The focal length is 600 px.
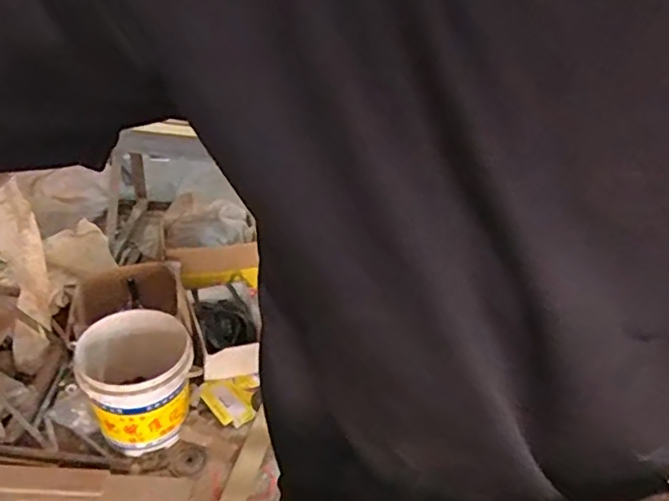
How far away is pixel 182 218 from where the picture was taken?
201.3 centimetres

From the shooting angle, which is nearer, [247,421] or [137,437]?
[137,437]

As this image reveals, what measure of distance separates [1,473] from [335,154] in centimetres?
159.4

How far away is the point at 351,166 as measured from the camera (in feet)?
0.648

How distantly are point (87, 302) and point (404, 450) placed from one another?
1.545 m

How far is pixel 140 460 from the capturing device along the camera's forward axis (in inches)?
60.23

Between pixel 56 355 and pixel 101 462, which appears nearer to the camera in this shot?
pixel 101 462

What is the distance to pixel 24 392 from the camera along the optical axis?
5.193ft

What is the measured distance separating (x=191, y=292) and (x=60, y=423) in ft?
1.717

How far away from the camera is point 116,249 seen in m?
2.119

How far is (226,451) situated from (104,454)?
311 mm

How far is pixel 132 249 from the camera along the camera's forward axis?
220.8 centimetres

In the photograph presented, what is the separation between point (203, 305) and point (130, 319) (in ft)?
1.109

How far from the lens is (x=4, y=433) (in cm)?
151.5

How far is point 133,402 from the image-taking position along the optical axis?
4.592 ft

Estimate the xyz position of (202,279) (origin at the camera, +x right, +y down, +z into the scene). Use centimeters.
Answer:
(-42.8, 9.5, 193.0)

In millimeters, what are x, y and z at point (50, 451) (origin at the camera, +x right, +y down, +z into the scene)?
(-727, 516, 1529)

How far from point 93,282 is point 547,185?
1681 millimetres

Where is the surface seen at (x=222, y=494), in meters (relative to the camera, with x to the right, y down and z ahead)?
(-0.278, 0.608, 1.485)

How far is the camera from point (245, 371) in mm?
1810

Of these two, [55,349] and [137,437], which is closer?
[137,437]
